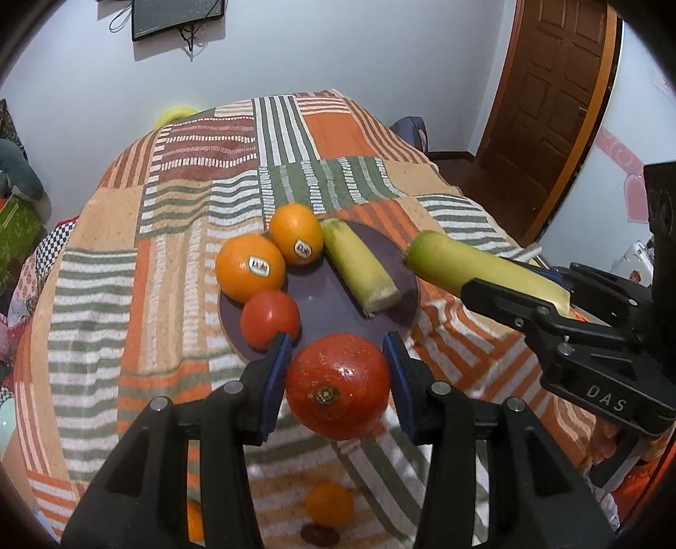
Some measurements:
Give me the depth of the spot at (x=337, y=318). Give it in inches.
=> Approx. 9.4 inches
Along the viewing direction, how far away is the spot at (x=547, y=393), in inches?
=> Approx. 7.2 inches
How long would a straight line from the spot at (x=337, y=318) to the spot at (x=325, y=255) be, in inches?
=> Approx. 3.1 inches
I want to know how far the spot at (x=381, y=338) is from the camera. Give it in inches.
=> Approx. 8.5 inches
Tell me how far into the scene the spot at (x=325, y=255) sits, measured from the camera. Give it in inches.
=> Approx. 11.2 inches
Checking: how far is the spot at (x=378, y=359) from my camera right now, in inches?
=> Approx. 3.9 inches
